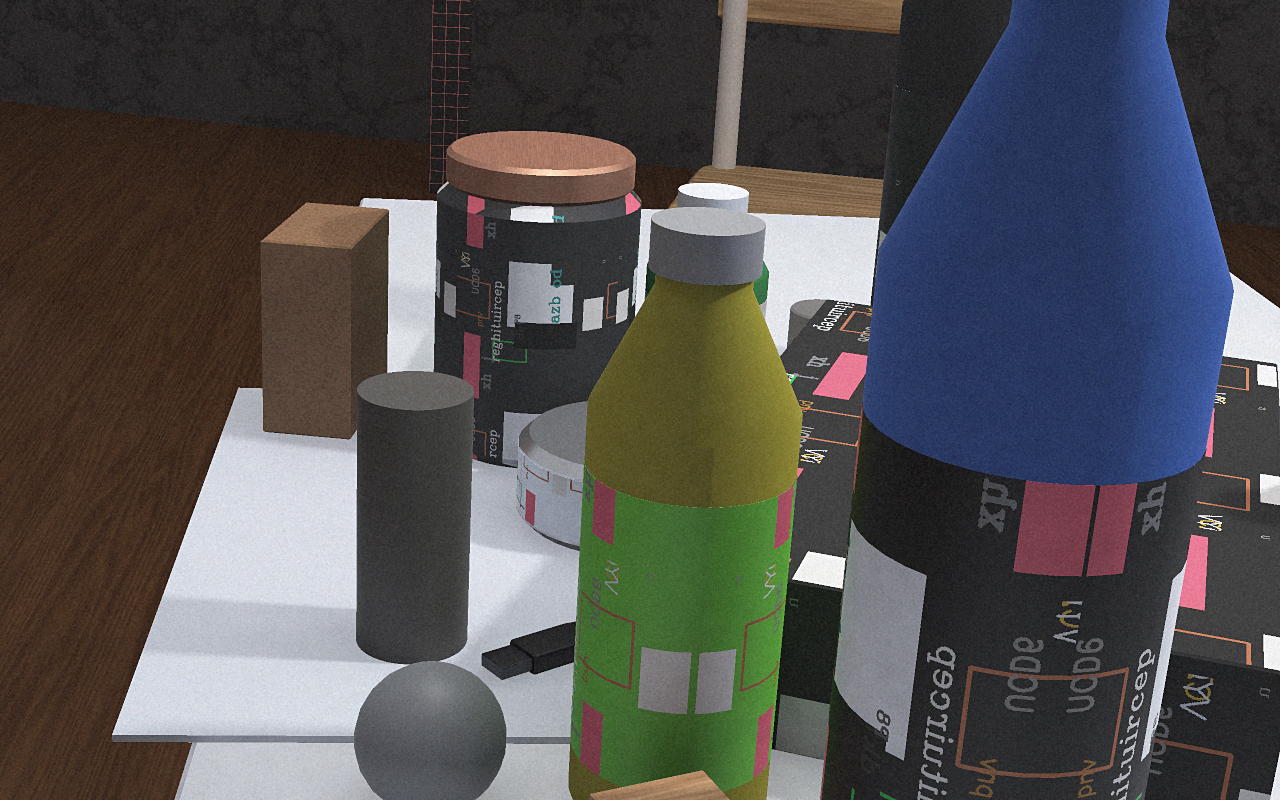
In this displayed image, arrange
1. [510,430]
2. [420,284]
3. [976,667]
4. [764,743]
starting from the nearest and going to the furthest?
[976,667]
[764,743]
[510,430]
[420,284]

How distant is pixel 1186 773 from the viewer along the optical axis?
1.663ft

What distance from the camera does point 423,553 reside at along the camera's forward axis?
1.873ft

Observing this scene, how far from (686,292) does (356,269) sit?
319mm

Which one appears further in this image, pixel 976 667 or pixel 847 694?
pixel 847 694

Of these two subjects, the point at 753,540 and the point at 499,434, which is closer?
the point at 753,540

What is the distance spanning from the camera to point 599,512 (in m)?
0.477

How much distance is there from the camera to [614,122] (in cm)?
421.7

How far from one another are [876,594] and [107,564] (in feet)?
5.907

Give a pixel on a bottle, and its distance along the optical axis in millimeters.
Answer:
(686,524), 464 millimeters

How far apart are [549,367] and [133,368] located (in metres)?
2.098

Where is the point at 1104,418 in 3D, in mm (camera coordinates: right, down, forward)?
(94, 4, 363)

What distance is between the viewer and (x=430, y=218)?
113.9 centimetres

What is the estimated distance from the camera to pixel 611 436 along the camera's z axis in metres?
0.466

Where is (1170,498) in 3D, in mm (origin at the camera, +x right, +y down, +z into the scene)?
(112, 21, 377)

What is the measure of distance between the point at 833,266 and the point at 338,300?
420mm

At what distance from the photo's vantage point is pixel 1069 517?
370 mm

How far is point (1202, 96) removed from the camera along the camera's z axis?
3944 mm

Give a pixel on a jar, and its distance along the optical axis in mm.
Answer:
[532,274], 712 mm
